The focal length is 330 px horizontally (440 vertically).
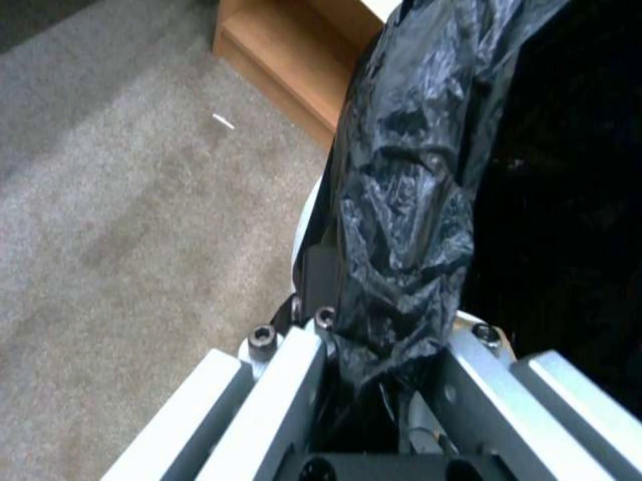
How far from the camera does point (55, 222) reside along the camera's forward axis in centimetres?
49.7

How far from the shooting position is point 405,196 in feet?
0.276

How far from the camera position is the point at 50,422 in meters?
0.410

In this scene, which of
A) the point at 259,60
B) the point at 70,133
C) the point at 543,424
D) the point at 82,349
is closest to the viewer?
the point at 543,424

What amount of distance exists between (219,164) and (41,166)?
0.285 meters

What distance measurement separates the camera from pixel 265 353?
0.313ft

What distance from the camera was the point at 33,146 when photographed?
0.524 meters

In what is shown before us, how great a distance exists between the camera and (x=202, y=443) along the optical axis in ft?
0.233

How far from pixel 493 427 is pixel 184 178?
0.632 metres

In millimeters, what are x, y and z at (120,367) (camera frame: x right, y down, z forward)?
(-285, 137, 464)

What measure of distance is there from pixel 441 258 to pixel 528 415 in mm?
32

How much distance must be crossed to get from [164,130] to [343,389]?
0.661 metres

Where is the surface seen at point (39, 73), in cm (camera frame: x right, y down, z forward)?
(-49.9, -22.3, 57.4)

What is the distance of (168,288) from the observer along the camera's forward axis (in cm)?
53.2

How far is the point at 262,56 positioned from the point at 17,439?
0.656 m

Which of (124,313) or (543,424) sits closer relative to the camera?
(543,424)

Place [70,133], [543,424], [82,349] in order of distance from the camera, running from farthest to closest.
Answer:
[70,133] > [82,349] > [543,424]

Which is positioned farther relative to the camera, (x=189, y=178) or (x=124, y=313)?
(x=189, y=178)

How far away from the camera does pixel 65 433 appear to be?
41.2cm

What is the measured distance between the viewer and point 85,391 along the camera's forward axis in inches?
17.20

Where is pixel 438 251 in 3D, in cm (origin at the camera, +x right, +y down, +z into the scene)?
(3.0, 0.2, 8.3)

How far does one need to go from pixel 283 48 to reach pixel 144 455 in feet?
2.694

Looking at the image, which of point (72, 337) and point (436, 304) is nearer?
point (436, 304)
